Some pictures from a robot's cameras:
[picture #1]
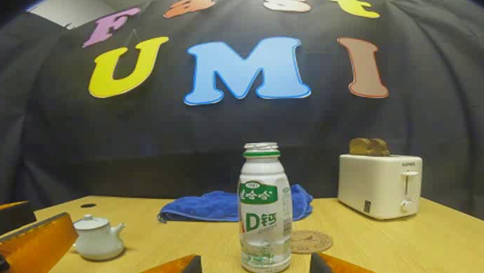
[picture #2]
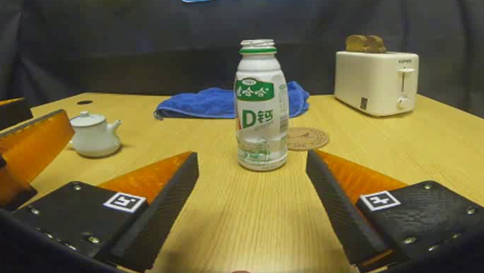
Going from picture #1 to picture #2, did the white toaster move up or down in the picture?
Up.

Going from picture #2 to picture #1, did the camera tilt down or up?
Up.

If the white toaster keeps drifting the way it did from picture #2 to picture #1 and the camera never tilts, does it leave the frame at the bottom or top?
Bottom.

